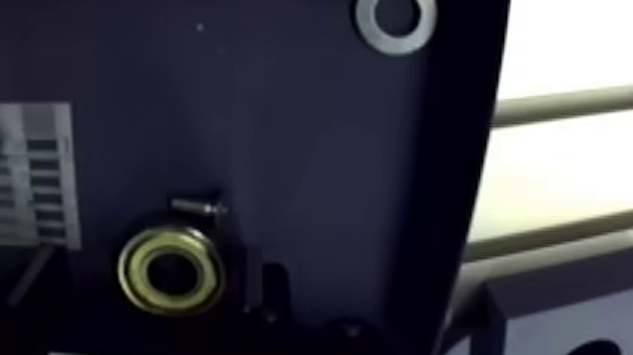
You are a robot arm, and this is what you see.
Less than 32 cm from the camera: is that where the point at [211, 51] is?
yes

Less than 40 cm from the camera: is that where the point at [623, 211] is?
yes

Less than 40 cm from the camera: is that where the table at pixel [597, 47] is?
yes

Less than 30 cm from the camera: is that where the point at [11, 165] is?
yes

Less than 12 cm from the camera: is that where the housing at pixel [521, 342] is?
no

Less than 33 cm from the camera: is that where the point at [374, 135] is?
yes

